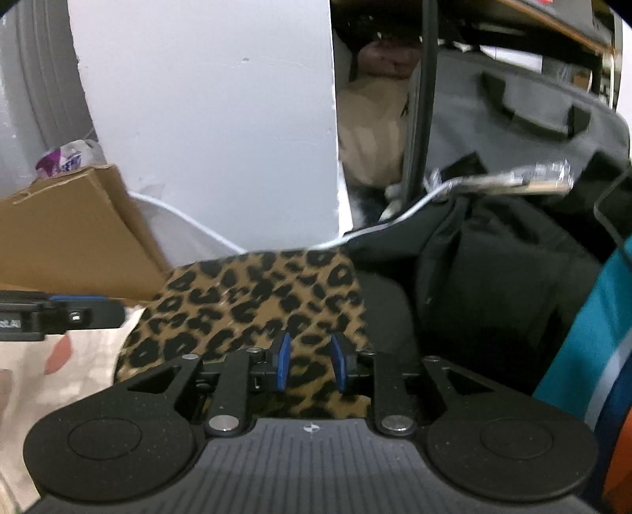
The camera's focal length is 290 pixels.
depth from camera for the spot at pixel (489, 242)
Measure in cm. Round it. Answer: 21 cm.
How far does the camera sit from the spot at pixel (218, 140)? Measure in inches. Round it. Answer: About 8 in.
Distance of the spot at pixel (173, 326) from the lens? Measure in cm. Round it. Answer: 21 cm from the camera.
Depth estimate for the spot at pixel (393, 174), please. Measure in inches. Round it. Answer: Somewhere near 18 in.
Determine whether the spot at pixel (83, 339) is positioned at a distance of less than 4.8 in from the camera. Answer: No
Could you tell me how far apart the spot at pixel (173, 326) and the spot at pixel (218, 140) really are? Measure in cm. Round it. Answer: That's roughly 15 cm.
